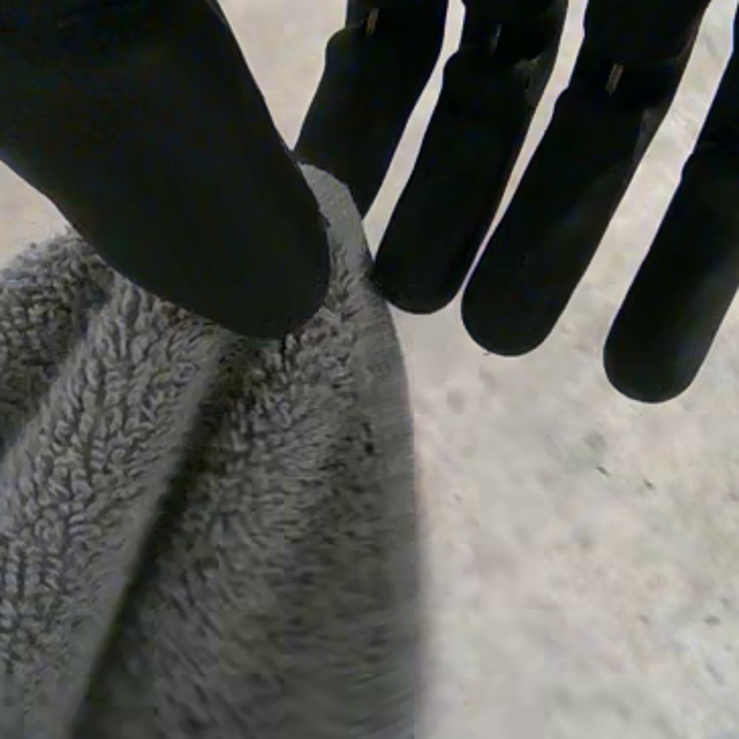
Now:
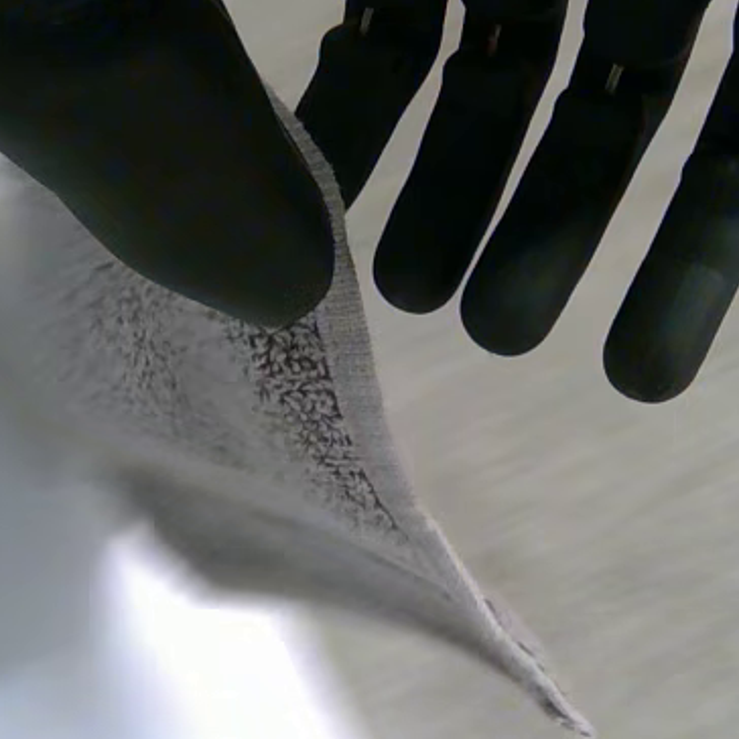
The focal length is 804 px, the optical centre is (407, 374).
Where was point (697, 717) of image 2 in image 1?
out of view
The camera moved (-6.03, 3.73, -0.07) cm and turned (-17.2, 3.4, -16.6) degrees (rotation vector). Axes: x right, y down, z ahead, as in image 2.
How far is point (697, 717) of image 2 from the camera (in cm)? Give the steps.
Same point in image 1: out of view, so can't triangulate
Depth ≈ 47.1 cm
